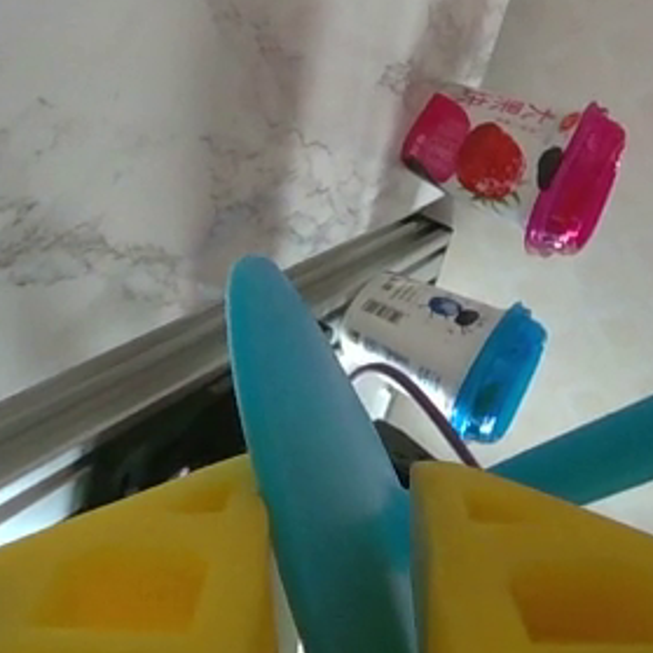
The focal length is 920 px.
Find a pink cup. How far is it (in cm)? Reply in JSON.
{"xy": [523, 160], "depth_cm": 51.9}
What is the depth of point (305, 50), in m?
0.40
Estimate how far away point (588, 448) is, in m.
0.12
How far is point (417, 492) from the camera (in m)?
0.08
